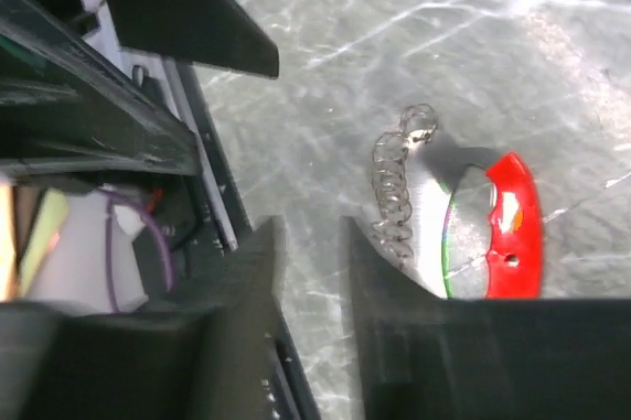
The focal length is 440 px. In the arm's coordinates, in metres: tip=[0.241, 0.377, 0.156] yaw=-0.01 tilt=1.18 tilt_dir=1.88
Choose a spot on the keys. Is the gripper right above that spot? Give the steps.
Keys: at (513, 229)
Going straight down, the gripper lands at: (463, 239)
Gap right in the image ≈ 0.030 m
Gap up in the image ≈ 0.004 m
Image right, in the arm's axes = (cos(yaw), sin(yaw)) = (cos(-0.01), sin(-0.01)) = (1.000, -0.010)
Image up, in the arm's axes = (-sin(yaw), cos(yaw)) = (0.010, 1.000)
Move = gap right × image right + gap up × image up = 0.030 × (1.000, -0.010) + 0.004 × (0.010, 1.000) = (0.030, 0.004) m
Target = tip + move = (0.241, 0.377) + (0.030, 0.004) = (0.271, 0.381) m
Length of the move = √(0.030² + 0.004²) = 0.030 m
Lined up (within 0.02 m)? 0.030 ≥ 0.02, so no
